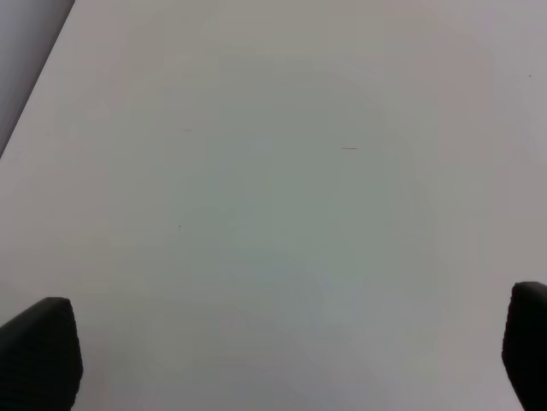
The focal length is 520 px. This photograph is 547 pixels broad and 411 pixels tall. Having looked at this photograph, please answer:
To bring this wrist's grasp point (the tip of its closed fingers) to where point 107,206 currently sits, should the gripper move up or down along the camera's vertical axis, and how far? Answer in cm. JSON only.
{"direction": "up", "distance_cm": 2.8}

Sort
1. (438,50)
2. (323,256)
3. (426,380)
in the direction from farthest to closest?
(438,50) → (323,256) → (426,380)

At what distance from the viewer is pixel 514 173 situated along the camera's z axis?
444 millimetres

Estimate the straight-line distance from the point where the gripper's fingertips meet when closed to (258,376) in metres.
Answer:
0.250

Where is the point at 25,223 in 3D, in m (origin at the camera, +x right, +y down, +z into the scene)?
(-0.198, 0.013, 0.415)

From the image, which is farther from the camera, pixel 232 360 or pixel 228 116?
pixel 228 116

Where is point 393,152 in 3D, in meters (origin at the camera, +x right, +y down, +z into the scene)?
(0.102, -0.047, 0.454)

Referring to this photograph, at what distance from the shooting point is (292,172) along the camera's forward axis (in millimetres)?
443

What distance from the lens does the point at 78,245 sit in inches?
15.96

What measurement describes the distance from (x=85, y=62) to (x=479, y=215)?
1.259 feet

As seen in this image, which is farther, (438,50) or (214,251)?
(438,50)

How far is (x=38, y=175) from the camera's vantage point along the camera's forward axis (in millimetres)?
438

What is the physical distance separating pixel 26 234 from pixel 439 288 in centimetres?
31.8

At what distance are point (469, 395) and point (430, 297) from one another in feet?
0.230

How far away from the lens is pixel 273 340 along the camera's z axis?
0.367 m

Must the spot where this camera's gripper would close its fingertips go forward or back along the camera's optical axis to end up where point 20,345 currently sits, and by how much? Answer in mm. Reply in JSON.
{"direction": "back", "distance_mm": 24}

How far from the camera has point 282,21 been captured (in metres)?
0.539

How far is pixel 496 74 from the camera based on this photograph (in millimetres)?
504

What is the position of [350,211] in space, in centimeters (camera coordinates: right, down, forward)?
(6.1, 0.4, 42.4)

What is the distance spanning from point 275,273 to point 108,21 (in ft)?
1.058

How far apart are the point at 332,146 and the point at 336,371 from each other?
0.193 meters

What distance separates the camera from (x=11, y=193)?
429 mm

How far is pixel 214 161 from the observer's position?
44.9cm

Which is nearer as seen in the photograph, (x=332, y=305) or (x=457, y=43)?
(x=332, y=305)

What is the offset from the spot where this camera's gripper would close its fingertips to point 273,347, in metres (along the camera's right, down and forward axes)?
(-0.005, 0.070, 0.245)

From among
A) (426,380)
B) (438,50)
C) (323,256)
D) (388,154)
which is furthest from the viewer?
(438,50)

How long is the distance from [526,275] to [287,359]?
7.53 inches
